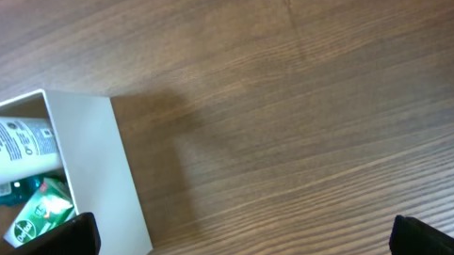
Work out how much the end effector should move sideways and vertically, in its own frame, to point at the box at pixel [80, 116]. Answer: left by 0.17 m, then down by 0.05 m
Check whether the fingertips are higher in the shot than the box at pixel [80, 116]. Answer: no
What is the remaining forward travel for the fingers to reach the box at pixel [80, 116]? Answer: 0.20 m
